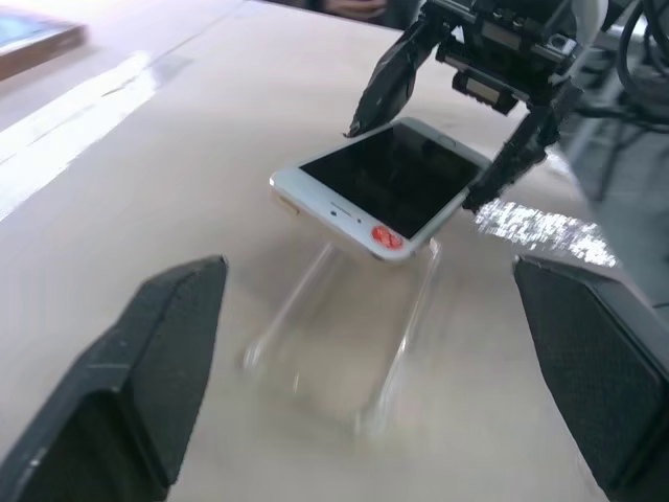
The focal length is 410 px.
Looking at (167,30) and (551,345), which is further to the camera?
(167,30)

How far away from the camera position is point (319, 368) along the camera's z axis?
17.0 cm

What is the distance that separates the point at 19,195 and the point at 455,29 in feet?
0.839

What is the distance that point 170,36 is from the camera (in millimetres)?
427

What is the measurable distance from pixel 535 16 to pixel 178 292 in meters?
0.208

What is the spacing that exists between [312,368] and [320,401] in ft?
0.046

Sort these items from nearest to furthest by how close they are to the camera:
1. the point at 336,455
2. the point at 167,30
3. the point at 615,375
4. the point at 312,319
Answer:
the point at 615,375
the point at 336,455
the point at 312,319
the point at 167,30

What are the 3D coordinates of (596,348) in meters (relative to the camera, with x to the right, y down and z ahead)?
(0.045, 0.017, 0.070)

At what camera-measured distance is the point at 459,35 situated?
23.1 cm

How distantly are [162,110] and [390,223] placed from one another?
21.8cm

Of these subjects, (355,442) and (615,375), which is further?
(355,442)

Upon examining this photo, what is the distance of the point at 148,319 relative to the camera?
0.215 feet

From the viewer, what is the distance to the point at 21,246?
0.194 m

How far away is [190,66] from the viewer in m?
0.375

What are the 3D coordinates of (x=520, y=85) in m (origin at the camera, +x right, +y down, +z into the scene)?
(0.100, -0.090, 0.221)

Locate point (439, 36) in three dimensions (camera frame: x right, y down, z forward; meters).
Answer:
(0.059, -0.123, 0.232)

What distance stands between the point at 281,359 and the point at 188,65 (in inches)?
12.57

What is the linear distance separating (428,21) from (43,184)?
0.234m

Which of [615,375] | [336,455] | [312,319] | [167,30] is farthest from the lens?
[167,30]

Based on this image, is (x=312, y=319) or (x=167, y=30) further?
(x=167, y=30)

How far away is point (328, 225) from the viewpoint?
0.582 ft

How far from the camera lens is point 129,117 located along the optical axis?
0.294 meters

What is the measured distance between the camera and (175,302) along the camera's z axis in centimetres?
7.0
